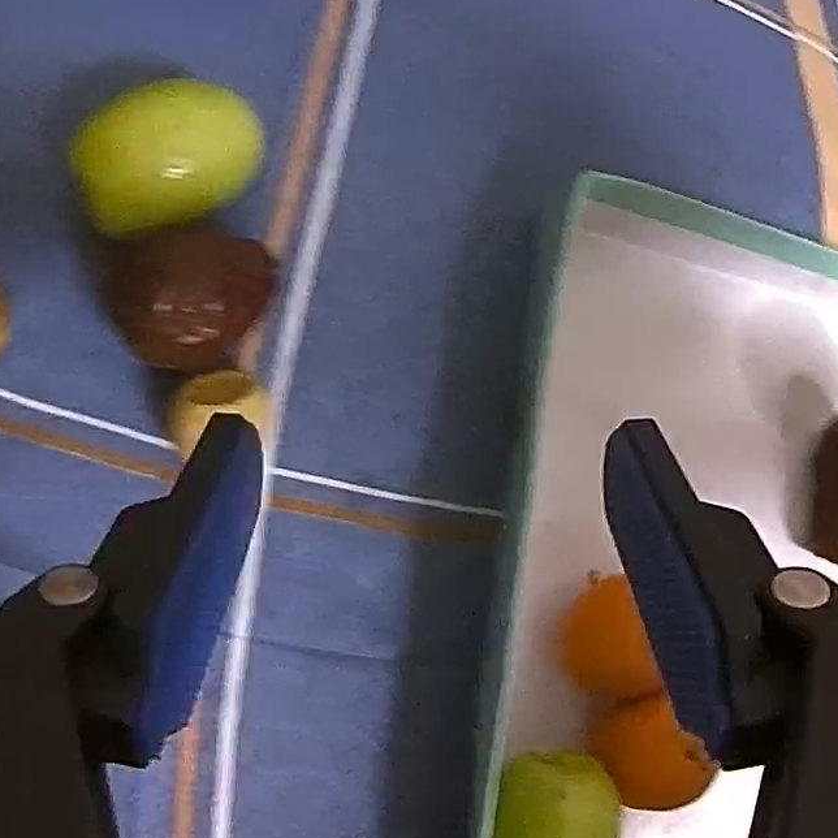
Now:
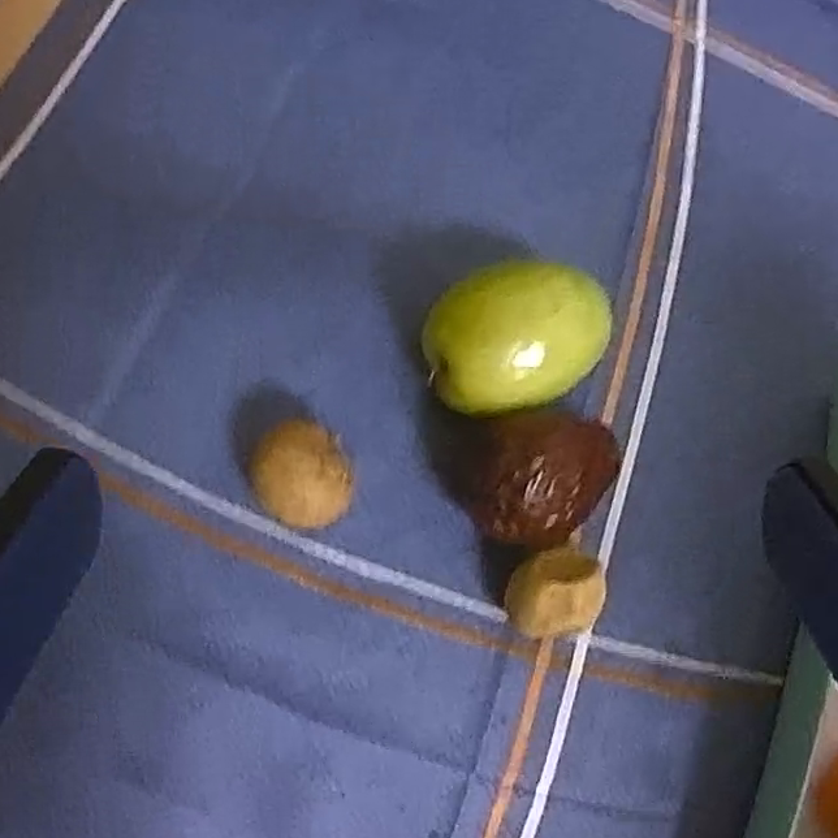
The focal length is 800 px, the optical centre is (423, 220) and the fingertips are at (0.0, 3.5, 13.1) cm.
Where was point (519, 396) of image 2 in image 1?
[159, 215]
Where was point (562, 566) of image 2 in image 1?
[219, 389]
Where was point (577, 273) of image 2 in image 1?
[226, 92]
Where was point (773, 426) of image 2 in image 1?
[473, 243]
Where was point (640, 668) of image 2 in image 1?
[331, 500]
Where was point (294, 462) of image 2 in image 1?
out of view
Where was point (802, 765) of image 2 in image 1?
[513, 605]
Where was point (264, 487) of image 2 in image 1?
out of view
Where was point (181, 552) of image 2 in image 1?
out of view
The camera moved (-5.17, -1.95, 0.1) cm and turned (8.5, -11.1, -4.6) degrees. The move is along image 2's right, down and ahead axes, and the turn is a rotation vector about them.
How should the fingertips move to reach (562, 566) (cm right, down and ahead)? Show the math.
Same point in image 1: (219, 389)
Lens distortion: too large to triangulate
Depth ≈ 18.1 cm
Right of the camera ≈ 3.4 cm
Down from the camera ≈ 8.5 cm
From the fingertips = (right, down, depth) - fingertips = (3.4, 8.5, 18.1) - (0.0, 3.5, 13.1) = (3.4, 5.0, 5.0) cm
If I closed now, would that point be between the fingertips? no
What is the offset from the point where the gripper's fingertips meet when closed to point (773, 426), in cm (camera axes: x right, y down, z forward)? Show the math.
Same point in image 1: (473, 243)
Lens distortion: too large to triangulate
Depth ≈ 22.7 cm
Right of the camera ≈ 10.9 cm
Down from the camera ≈ 6.4 cm
From the fingertips = (right, down, depth) - fingertips = (10.9, 6.4, 22.7) - (0.0, 3.5, 13.1) = (10.9, 2.9, 9.6) cm
If I closed now, would that point be between the fingertips? no
